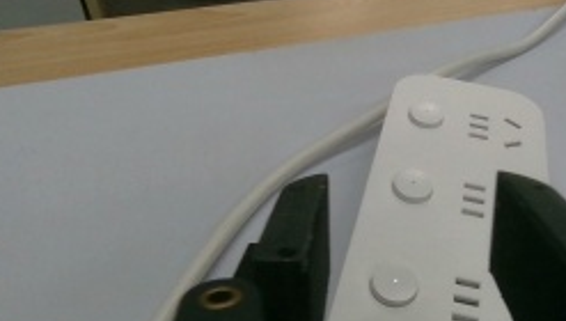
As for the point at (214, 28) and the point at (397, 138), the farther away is the point at (214, 28).
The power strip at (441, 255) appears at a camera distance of 6 inches.
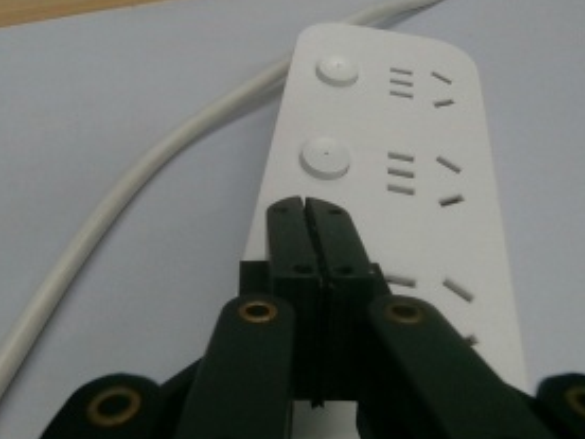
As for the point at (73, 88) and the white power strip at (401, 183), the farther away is the point at (73, 88).
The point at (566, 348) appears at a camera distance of 6 inches.
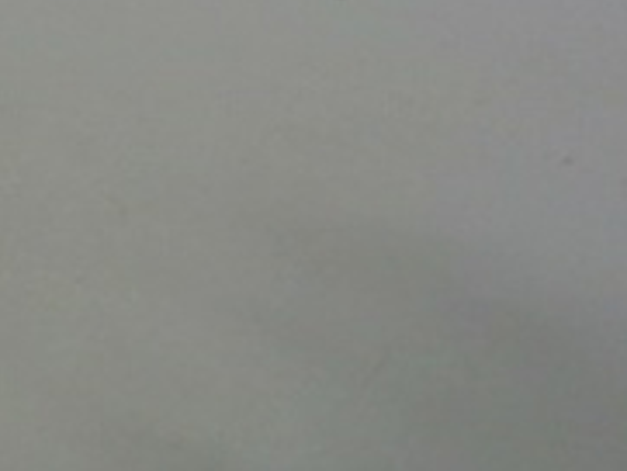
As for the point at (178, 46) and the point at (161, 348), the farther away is the point at (178, 46).
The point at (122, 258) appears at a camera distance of 7 inches.
